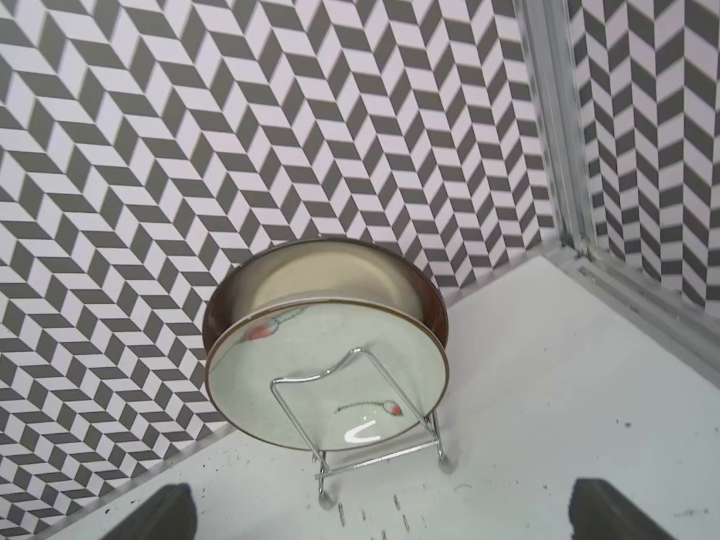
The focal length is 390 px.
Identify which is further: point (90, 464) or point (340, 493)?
point (90, 464)

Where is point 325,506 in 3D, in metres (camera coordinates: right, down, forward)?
(-0.031, 0.197, 0.352)

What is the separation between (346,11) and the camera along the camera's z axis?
326 millimetres

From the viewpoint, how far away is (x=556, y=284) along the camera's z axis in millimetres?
449

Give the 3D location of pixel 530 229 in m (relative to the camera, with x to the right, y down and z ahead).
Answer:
(0.209, -0.046, 0.491)

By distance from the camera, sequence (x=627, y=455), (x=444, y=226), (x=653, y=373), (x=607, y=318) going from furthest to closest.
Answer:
(x=444, y=226)
(x=607, y=318)
(x=653, y=373)
(x=627, y=455)

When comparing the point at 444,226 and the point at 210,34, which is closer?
the point at 210,34

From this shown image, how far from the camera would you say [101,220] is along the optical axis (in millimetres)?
357

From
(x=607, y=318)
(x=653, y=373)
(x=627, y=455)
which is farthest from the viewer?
(x=607, y=318)

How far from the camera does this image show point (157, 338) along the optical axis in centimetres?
42.9

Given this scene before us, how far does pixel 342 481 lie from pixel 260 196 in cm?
26.4

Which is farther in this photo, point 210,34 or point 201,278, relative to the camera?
point 201,278

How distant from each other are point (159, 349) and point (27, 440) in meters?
0.190

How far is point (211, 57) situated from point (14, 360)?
35.6 cm

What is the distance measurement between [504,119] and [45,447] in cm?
62.7

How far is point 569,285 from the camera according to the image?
1.443ft

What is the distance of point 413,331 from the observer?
274 millimetres

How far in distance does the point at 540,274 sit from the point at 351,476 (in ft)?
0.976

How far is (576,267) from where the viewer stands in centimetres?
46.0

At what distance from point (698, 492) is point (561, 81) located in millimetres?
341

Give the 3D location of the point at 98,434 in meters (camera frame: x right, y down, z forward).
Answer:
(-0.317, 0.186, 0.466)

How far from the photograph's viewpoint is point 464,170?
1.403 feet

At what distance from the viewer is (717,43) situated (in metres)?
0.265
